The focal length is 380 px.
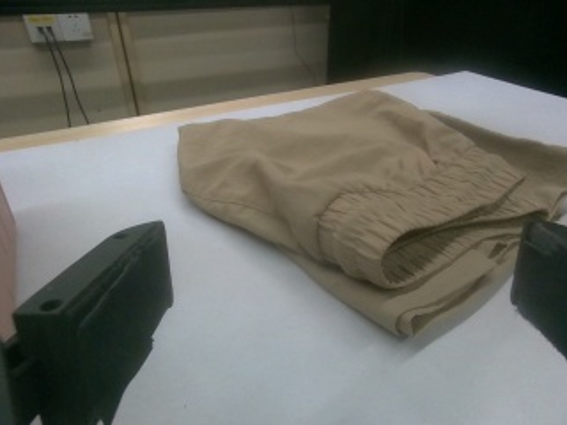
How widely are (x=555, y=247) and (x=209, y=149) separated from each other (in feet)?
0.892

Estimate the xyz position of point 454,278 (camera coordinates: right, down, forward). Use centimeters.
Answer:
(8.9, 3.5, 19.5)

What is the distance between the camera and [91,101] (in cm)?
133.3

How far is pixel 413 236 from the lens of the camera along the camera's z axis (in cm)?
22.1

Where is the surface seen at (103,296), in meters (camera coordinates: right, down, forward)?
(-0.032, 0.015, 0.069)

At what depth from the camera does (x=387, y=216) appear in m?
0.196

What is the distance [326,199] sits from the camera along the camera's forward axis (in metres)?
0.212

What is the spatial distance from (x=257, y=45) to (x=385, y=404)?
5.396ft

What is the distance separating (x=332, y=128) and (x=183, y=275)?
0.624 feet

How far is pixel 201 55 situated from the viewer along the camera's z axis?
1.501 m

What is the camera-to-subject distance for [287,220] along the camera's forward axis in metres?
0.230

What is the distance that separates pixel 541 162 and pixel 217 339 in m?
0.266

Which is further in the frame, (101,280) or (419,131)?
(419,131)

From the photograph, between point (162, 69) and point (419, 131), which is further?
point (162, 69)

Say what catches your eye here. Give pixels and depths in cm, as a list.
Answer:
- trousers (371, 186): 24.3 cm

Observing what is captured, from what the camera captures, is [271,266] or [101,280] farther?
[271,266]

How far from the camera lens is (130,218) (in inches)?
10.72

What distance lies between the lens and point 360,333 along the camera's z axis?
0.617 feet
